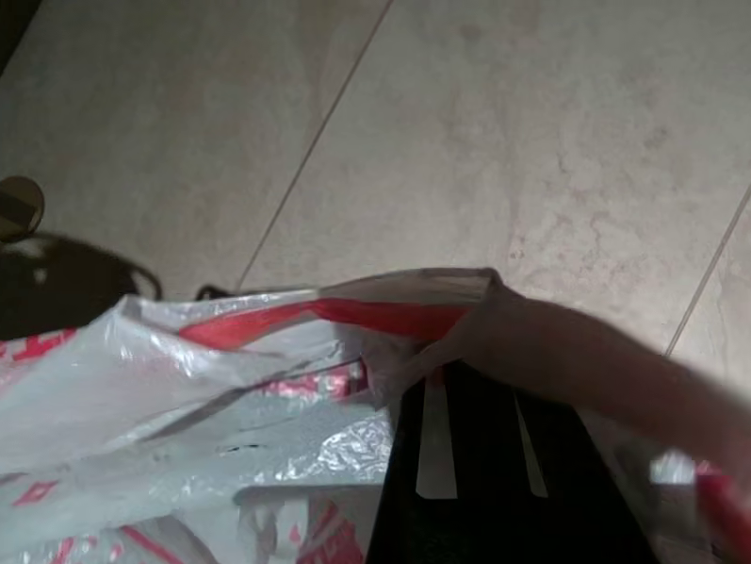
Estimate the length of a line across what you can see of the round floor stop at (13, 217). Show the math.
True span: about 5.9 cm
Opposite edges: (13, 175), (13, 242)
Span in pixels = 242 - 175 = 67 px
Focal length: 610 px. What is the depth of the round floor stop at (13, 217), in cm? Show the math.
Distance = focal length * true span / span in pixels = 610 * 5.9 / 67 = 53.7 cm
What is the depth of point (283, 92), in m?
0.480
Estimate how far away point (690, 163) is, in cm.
42.0
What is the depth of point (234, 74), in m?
0.490
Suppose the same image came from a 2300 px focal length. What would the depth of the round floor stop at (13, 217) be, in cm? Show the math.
Distance = focal length * true span / span in pixels = 2300 * 5.9 / 67 = 202.5 cm
